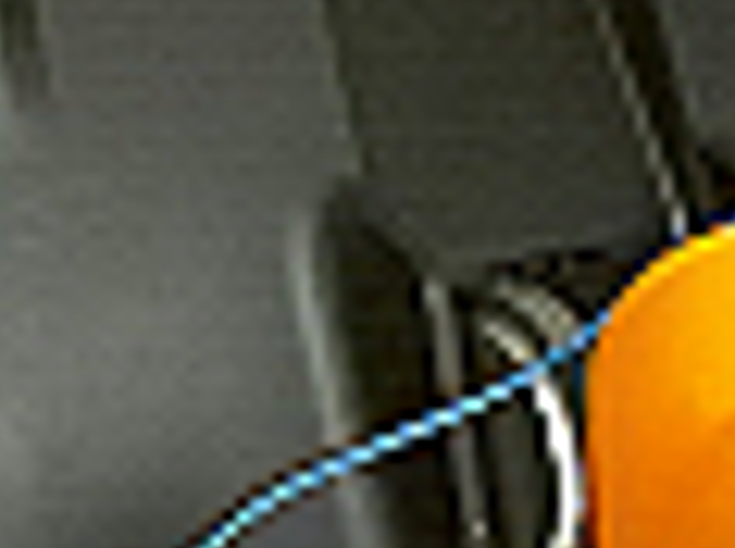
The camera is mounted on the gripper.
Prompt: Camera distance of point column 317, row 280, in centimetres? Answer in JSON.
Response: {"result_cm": 45.9}

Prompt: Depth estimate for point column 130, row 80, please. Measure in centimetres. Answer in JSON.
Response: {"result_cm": 45.6}

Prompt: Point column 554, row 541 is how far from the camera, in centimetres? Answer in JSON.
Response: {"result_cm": 40.2}

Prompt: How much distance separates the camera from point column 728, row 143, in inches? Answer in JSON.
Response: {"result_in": 22.7}

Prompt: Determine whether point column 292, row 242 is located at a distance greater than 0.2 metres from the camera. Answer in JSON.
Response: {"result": true}

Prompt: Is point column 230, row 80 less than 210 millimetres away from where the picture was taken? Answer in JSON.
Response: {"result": false}

